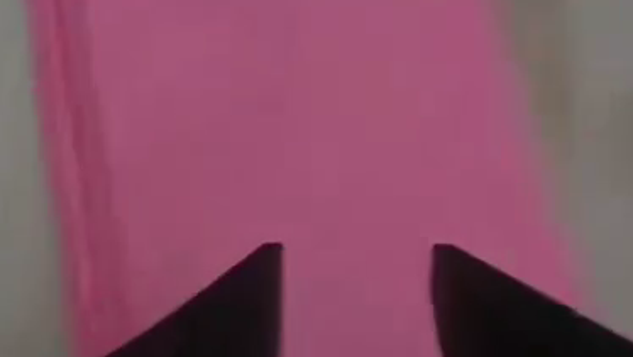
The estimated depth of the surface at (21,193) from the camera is 5.1 in.
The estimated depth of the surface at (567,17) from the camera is 7.6 in.
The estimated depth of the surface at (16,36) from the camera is 5.5 in.
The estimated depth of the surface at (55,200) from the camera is 5.2 in.
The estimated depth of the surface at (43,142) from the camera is 5.3 in.
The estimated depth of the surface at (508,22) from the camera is 7.3 in.
